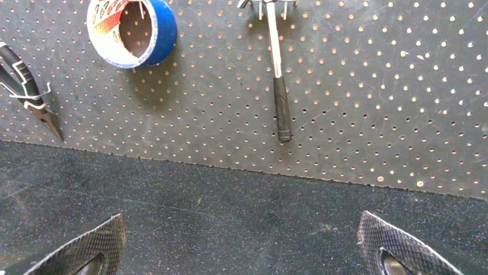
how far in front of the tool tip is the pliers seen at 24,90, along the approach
approx. 0.275 m
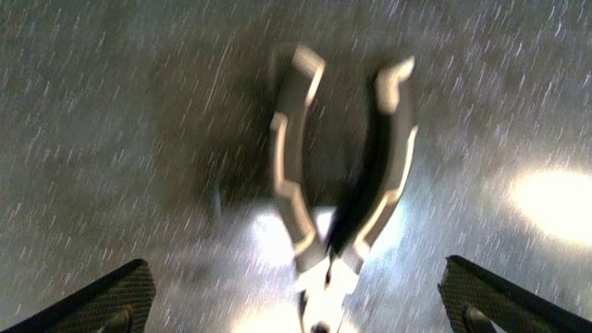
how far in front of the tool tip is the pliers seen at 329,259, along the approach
approx. 0.033 m
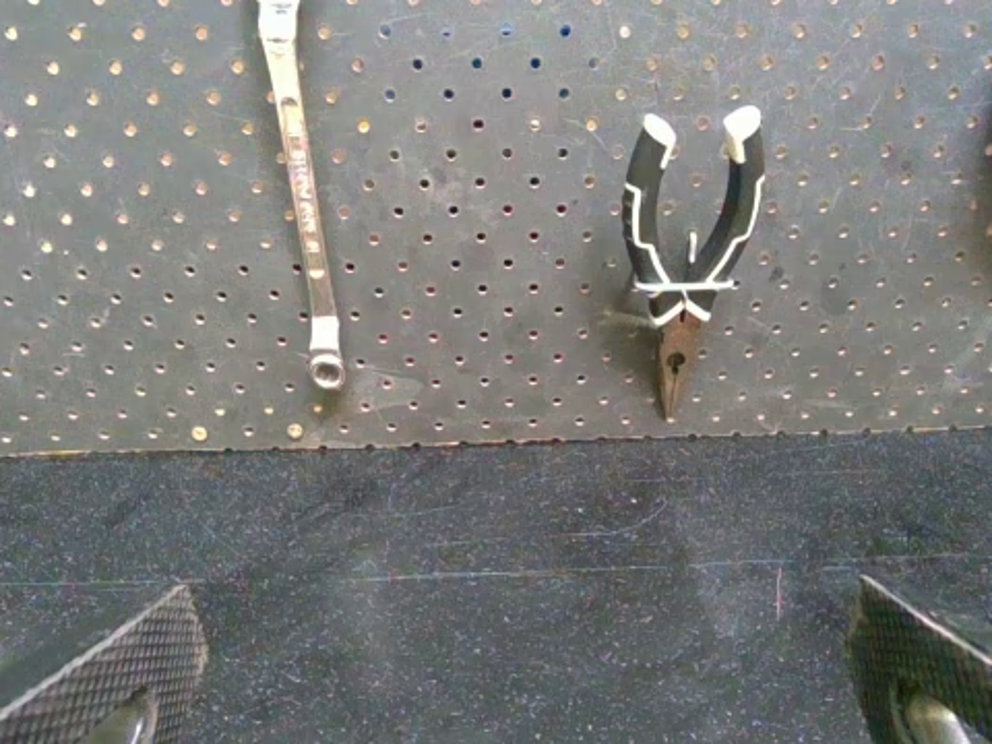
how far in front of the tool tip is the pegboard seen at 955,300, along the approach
approx. 0.275 m
